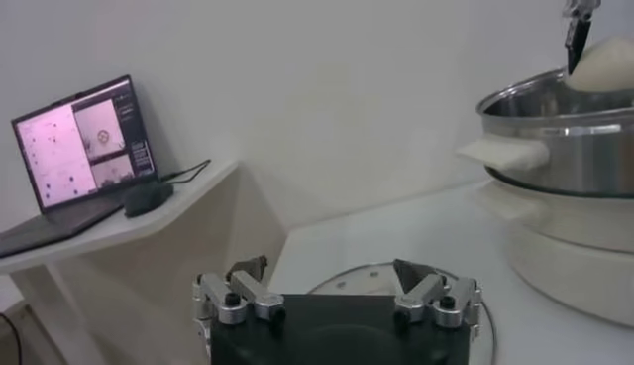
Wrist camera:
measured depth of the point at (299,220) (centimetres) ... 80.2
distance from camera to the point at (616,210) (centimetres) ... 27.8
range to the point at (510,350) (centimetres) ... 34.0
the point at (248,228) z distance from camera (centimetres) ... 83.0
